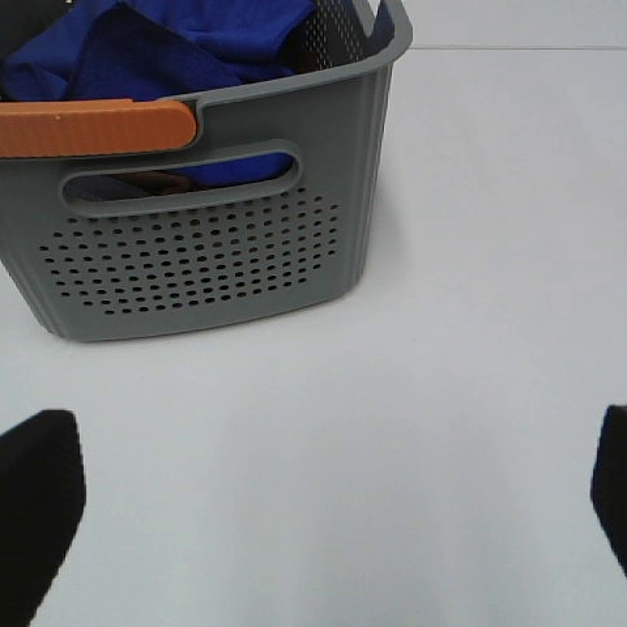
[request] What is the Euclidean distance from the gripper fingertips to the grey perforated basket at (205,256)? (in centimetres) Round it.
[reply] 28 centimetres.
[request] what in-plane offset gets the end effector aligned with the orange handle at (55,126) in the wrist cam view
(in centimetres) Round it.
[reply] 12 centimetres to the left, then 4 centimetres up.
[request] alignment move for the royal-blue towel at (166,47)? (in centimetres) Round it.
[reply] 11 centimetres to the left, then 7 centimetres up.
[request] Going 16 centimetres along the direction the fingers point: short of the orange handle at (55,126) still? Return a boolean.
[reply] True
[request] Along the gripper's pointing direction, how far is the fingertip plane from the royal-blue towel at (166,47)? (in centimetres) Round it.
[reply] 37 centimetres.
